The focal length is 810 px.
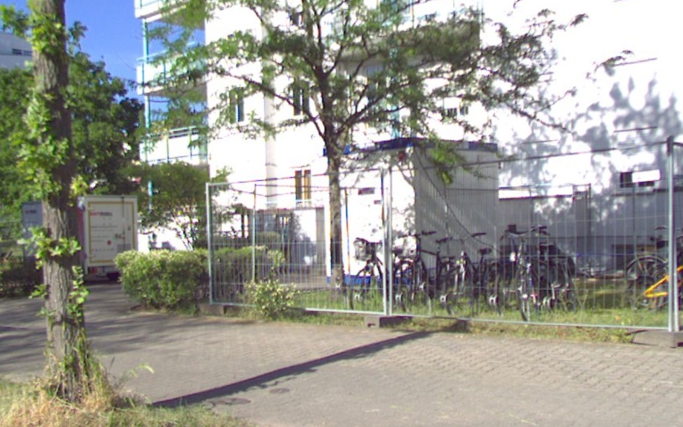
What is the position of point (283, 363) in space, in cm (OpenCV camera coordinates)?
(-59, 147, 807)

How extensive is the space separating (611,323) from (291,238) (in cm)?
1573

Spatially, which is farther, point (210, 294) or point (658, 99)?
point (658, 99)

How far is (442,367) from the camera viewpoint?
7479mm

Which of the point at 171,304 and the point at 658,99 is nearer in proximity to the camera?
the point at 171,304

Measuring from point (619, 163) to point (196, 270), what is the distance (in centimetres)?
1031

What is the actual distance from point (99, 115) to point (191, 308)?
31138mm

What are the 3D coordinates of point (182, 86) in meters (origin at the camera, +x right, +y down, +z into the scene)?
(-2.26, -1.74, 11.48)

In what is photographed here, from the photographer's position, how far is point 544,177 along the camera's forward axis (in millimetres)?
20010

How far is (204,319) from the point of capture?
11728mm

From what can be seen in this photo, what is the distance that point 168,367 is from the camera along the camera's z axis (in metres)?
8.33

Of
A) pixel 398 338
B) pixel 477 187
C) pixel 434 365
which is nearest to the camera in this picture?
pixel 434 365

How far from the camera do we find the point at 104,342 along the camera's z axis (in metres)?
10.0

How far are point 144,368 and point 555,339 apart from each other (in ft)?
14.1

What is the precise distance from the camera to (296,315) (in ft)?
36.9

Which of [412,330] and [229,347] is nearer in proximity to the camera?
[229,347]

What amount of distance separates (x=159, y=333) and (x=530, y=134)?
12435 millimetres

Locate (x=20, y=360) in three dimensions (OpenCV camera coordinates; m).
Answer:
(-3.73, 1.66, 9.17)

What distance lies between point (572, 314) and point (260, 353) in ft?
12.4

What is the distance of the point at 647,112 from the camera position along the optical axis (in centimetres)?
1779

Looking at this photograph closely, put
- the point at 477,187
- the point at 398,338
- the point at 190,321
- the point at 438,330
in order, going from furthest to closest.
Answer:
the point at 477,187 → the point at 190,321 → the point at 438,330 → the point at 398,338

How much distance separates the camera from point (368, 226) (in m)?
16.6

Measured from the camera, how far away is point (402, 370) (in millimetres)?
7477
